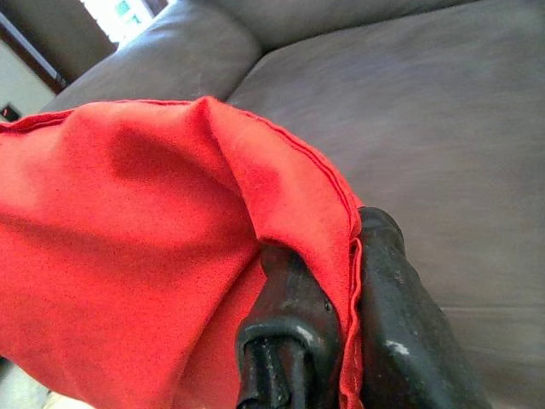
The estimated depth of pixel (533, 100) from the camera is 35 centimetres.
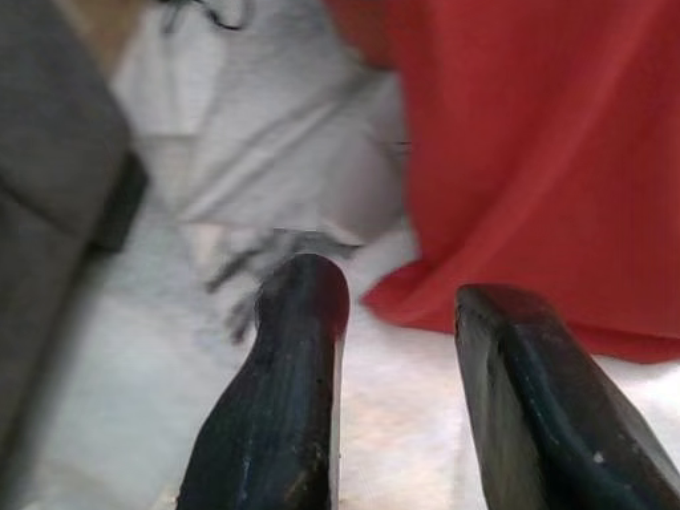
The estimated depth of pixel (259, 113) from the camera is 78 centimetres.
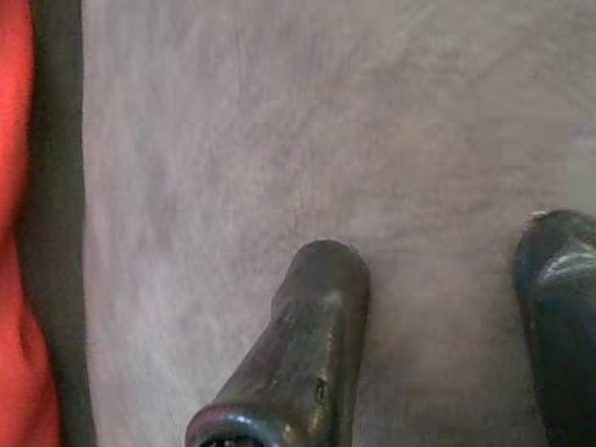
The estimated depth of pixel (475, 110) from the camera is 10 centimetres.
